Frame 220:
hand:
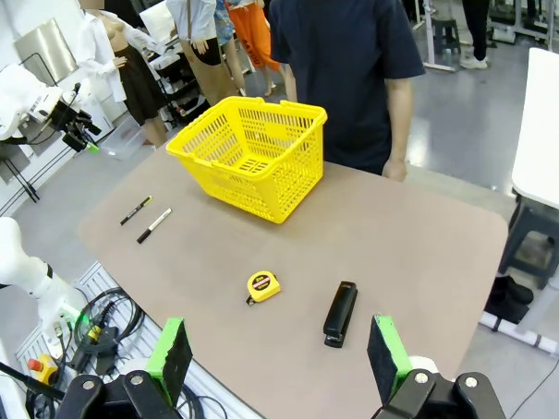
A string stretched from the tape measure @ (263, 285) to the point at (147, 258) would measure 0.36 meters.
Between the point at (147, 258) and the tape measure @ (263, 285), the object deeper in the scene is the point at (147, 258).
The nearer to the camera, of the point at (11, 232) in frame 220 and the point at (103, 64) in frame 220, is the point at (11, 232) in frame 220.
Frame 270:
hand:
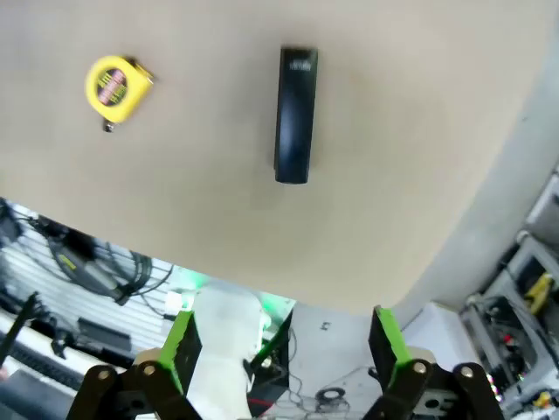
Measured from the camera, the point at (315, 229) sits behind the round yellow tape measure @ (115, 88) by 0.10 meters.
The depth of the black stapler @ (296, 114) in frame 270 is 0.25 meters.
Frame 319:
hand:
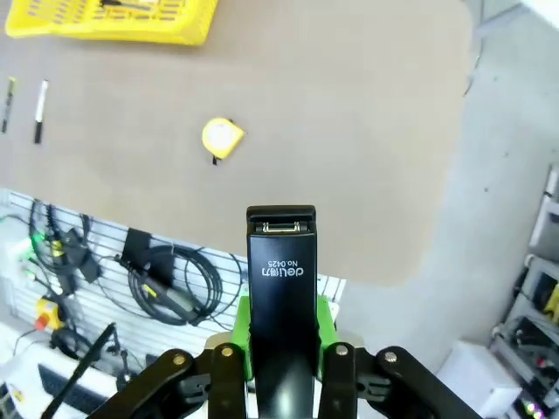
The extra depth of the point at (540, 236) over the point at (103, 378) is 0.68 meters.
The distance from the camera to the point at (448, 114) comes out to 0.50 meters.
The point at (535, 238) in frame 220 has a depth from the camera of 1.42 meters.
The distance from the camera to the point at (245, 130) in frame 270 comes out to 0.30 meters.
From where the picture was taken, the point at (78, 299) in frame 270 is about 0.64 meters away.
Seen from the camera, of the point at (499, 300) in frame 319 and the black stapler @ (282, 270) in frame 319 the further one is the point at (499, 300) in frame 319.
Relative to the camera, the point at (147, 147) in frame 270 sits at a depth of 0.31 meters.
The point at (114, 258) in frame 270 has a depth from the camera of 0.57 meters.
